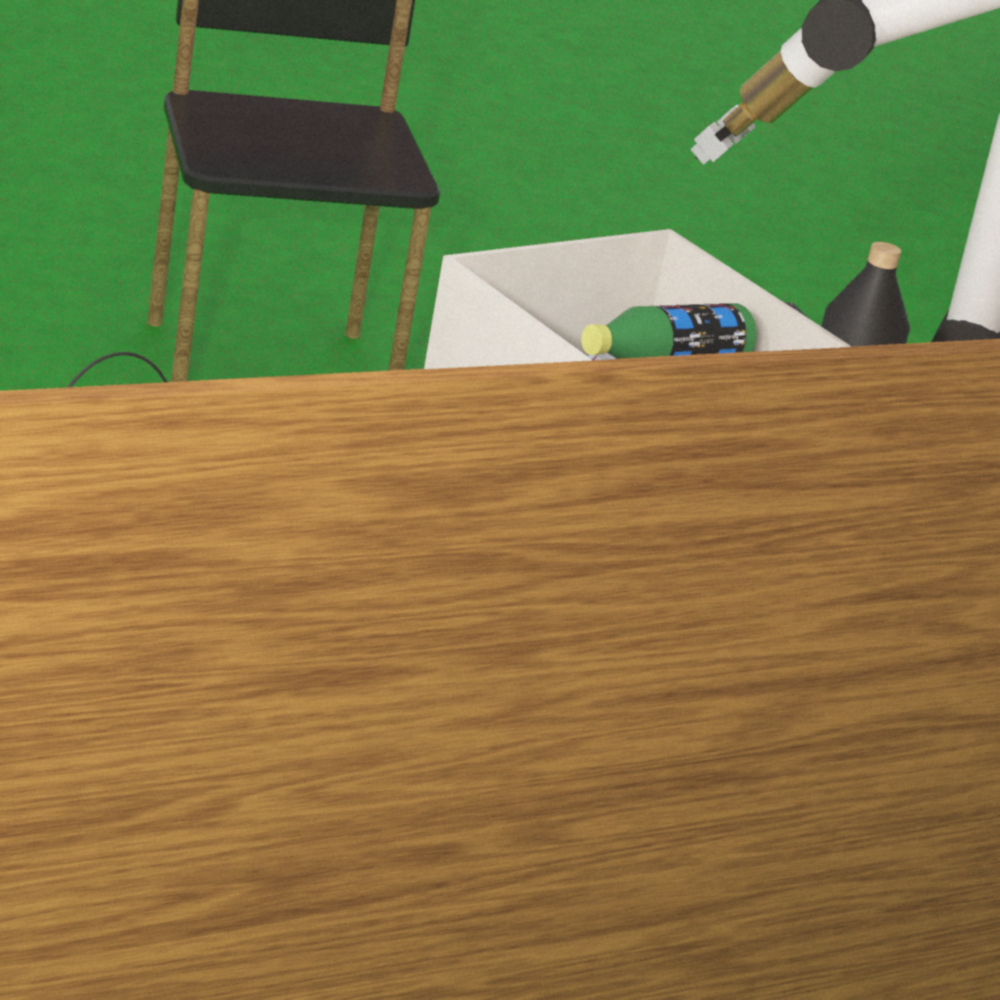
Give the depth of the bottle near (674, 331) relative to the camera.
2.43 m
Give the depth of point (760, 45) relative to the camera.
6.80 m
Give the depth of point (322, 263) relative to the camera.
4.95 m
Give the depth of point (574, 45) relative to the camera.
6.51 m
